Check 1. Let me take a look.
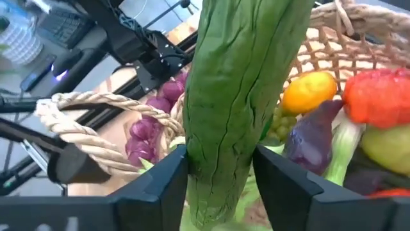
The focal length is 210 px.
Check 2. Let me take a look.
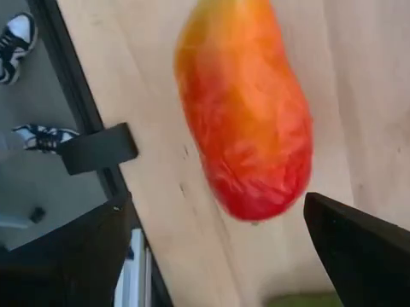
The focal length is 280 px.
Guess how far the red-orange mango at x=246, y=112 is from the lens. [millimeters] 125 millimeters.
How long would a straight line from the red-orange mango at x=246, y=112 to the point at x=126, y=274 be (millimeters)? 156 millimeters.
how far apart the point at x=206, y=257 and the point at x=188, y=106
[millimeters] 129 millimeters.
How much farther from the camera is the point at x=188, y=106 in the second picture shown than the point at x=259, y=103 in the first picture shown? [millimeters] 58 millimeters.
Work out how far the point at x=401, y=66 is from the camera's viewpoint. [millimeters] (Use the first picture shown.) 225 millimeters.
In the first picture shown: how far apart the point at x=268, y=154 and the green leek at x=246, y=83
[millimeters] 37 millimeters.
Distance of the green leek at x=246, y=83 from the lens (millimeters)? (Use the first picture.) 73 millimeters.
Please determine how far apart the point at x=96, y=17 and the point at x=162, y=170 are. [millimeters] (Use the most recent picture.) 109 millimeters.
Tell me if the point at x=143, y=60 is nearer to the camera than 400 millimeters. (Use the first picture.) No.
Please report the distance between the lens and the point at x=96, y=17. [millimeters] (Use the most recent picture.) 174 millimeters.
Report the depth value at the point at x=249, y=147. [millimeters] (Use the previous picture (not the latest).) 92 millimeters.
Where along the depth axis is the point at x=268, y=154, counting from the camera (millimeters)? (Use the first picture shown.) 92 millimeters.
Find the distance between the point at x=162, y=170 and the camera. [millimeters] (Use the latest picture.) 198 millimeters.
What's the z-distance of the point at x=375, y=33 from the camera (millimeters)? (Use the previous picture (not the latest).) 204 millimeters.
